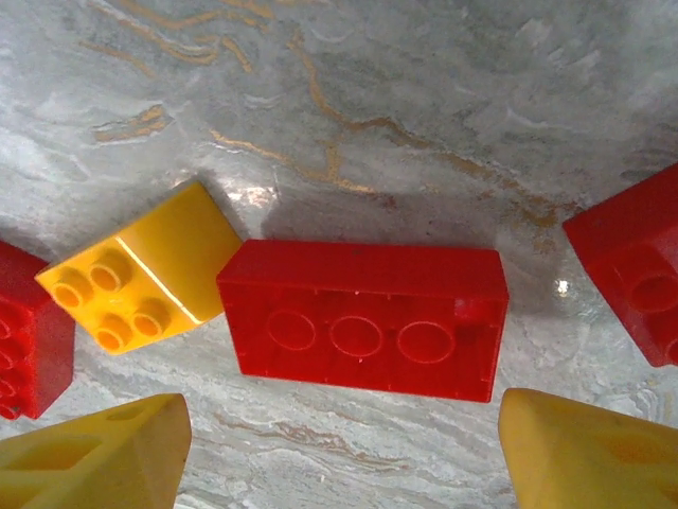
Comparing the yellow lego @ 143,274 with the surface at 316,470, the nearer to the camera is the yellow lego @ 143,274.
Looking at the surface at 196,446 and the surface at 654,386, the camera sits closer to the surface at 654,386.
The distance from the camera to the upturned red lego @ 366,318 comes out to 9.4 cm.
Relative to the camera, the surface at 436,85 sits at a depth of 8.5 cm.
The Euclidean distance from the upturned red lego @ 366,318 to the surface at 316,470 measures 10.6 cm.
